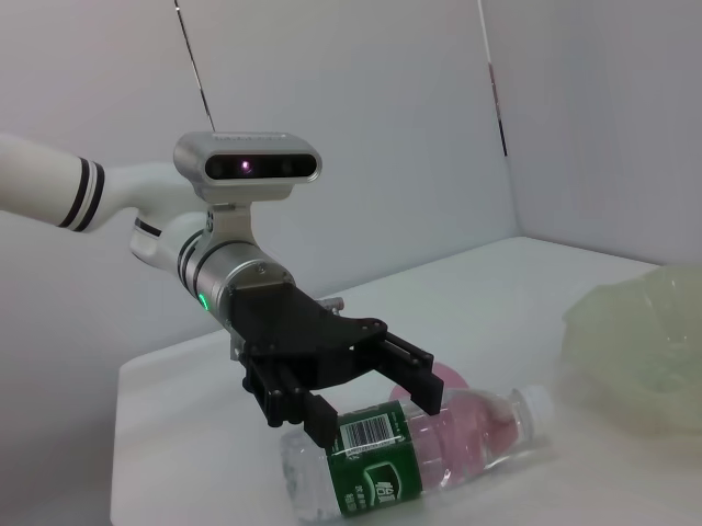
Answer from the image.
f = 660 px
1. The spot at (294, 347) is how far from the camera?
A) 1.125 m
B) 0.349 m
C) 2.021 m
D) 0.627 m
B
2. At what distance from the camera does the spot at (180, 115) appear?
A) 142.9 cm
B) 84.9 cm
B
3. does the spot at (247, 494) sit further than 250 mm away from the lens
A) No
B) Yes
B
